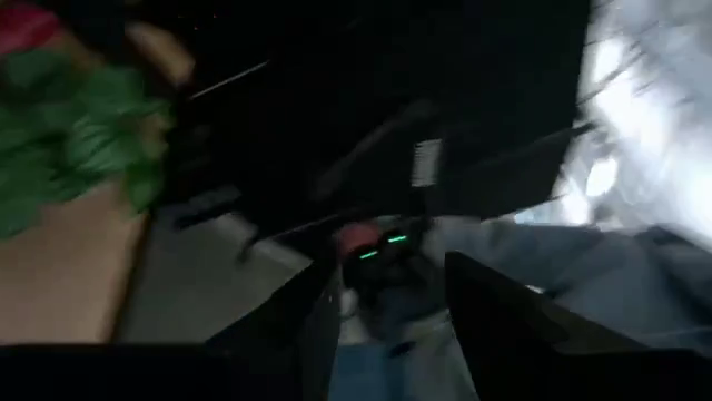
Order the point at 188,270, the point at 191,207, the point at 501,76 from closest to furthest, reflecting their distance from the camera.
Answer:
the point at 191,207, the point at 501,76, the point at 188,270

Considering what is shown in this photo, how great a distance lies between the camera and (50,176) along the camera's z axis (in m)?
0.313

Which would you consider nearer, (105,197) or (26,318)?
(26,318)

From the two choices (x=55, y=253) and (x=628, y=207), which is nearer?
(x=55, y=253)

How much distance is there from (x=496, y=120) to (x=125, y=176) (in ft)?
4.222

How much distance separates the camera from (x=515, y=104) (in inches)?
50.72

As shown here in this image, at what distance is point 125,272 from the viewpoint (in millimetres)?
437

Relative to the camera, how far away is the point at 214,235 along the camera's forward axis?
1.656m

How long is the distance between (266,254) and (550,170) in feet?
5.193

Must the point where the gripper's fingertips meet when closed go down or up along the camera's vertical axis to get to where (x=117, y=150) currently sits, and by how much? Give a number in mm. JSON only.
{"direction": "up", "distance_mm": 67}

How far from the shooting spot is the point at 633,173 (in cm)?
309.2

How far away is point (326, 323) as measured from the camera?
0.079m

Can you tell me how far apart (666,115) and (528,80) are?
2.178 m

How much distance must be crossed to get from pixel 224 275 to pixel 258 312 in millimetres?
1714

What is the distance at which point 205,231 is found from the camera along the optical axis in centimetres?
161.2

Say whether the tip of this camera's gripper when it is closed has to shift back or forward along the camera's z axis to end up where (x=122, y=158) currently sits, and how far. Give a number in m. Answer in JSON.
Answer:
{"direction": "forward", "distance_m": 0.220}

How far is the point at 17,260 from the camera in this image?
1.099 feet

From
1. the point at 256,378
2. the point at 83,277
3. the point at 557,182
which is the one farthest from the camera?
the point at 557,182

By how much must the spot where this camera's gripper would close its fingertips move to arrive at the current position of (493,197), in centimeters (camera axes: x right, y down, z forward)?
(72.3, -5.3, 184.6)

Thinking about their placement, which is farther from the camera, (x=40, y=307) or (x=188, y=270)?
(x=188, y=270)

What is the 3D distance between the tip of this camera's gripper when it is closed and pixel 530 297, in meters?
0.044

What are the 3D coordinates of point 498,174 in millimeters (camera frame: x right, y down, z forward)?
(677, -143, 1732)

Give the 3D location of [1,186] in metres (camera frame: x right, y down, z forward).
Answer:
(-0.280, -0.014, 0.280)

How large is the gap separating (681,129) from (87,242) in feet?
11.057

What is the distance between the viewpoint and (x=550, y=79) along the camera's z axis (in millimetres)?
1216

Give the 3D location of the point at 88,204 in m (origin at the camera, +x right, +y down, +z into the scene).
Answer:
(-0.317, 0.001, 0.419)

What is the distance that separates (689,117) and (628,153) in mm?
692
